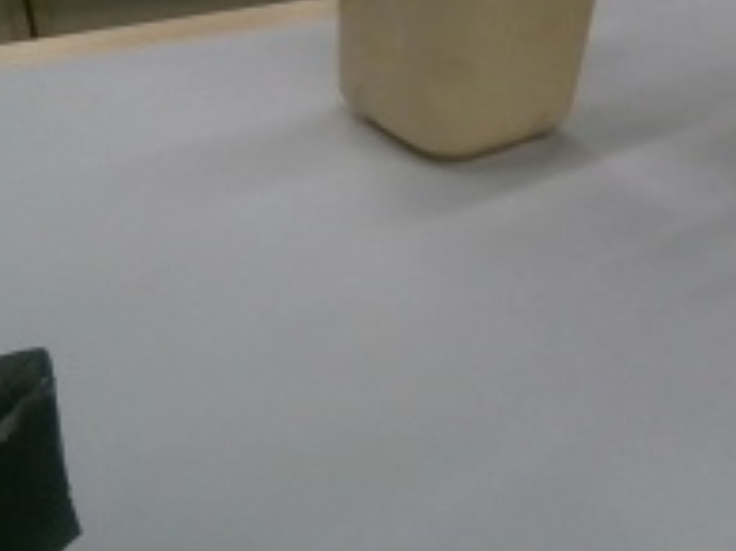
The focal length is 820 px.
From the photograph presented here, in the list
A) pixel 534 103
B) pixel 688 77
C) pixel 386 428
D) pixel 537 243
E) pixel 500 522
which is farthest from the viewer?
pixel 688 77

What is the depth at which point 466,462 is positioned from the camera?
200 millimetres

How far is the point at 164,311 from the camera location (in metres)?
0.243

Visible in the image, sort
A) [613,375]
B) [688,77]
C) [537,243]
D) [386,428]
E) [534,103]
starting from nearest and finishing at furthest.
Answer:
[386,428] → [613,375] → [537,243] → [534,103] → [688,77]

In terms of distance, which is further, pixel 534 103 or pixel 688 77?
pixel 688 77

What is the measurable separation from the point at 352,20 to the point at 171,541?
226 mm

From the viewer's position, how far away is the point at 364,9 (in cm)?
32.3

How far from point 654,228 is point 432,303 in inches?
3.86

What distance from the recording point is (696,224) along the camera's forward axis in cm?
30.2

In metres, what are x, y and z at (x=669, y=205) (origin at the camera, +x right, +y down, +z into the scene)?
(0.114, -0.026, 0.311)

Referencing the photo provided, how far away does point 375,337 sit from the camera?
238 millimetres

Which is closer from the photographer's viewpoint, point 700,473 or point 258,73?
point 700,473

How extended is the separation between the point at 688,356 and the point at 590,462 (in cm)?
5.8

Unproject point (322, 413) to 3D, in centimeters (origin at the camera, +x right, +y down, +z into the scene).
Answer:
(-1.2, 3.6, 21.1)

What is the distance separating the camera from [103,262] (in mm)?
262

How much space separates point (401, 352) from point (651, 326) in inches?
3.08

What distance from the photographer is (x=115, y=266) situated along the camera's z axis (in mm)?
261

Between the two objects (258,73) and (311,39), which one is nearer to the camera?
(258,73)

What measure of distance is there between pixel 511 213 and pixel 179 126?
144 millimetres

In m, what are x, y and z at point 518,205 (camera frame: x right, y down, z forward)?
(0.056, -0.025, 0.305)

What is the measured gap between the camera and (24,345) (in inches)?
8.98

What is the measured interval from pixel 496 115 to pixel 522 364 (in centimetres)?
12.4

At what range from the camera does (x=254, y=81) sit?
1.275ft
